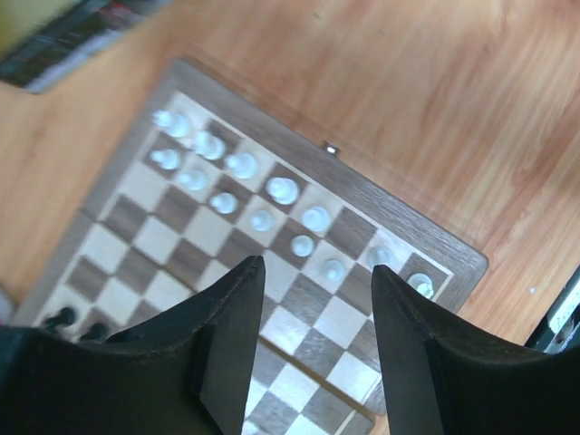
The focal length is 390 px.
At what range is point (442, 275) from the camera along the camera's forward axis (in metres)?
0.278

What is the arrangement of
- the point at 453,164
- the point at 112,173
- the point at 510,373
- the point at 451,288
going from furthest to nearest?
the point at 112,173, the point at 453,164, the point at 451,288, the point at 510,373

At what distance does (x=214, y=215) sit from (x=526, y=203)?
0.242m

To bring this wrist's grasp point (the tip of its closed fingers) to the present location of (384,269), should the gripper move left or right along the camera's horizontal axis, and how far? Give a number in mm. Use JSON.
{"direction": "right", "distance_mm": 22}

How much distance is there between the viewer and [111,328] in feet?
1.060

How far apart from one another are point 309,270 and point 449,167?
13.7 cm

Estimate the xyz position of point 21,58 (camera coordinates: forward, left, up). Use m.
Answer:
(0.313, 0.205, 0.122)

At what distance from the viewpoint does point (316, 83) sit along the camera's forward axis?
316 mm

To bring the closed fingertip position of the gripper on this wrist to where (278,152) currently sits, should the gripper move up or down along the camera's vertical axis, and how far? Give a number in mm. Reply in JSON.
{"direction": "up", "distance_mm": 69}

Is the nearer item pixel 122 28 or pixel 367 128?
pixel 367 128

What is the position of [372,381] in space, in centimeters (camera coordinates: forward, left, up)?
(28.8, -6.2, -12.3)

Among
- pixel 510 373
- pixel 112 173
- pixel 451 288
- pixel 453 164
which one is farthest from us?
pixel 112 173

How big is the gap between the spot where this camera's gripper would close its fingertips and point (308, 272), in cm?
14.8

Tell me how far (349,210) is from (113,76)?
9.21 inches

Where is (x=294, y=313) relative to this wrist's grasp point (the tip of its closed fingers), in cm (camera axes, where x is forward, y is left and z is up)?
(14.8, 0.7, -5.3)

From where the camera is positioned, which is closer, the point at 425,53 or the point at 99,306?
the point at 425,53

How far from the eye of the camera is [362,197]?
288mm

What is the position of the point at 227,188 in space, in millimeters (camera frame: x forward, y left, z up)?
(304, 47, 22)

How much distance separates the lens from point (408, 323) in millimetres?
86

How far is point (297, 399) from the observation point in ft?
0.982

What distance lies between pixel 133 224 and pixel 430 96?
10.04 inches

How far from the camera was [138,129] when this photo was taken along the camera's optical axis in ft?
1.035

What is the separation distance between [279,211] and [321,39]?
5.67 inches

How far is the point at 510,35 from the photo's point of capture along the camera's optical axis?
11.37 inches

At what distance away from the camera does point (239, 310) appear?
0.354 ft

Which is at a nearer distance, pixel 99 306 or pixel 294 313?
pixel 294 313

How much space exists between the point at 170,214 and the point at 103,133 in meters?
0.105
